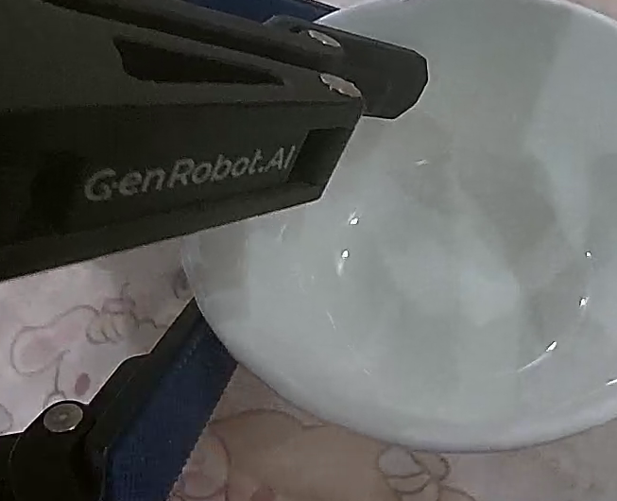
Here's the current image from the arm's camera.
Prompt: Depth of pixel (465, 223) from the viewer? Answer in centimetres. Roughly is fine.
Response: 16 centimeters

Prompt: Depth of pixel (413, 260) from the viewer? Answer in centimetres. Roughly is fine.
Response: 16 centimeters

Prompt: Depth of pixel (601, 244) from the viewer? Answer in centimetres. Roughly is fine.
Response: 14 centimeters

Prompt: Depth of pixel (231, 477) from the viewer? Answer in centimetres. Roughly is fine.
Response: 19 centimeters

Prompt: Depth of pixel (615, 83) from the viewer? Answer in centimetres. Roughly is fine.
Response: 13 centimeters

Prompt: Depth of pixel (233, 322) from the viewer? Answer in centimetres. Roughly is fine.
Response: 11 centimeters

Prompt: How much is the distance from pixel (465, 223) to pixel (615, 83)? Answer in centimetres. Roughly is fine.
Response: 6 centimeters

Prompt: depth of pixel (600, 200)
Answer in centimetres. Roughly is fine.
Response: 14 centimeters

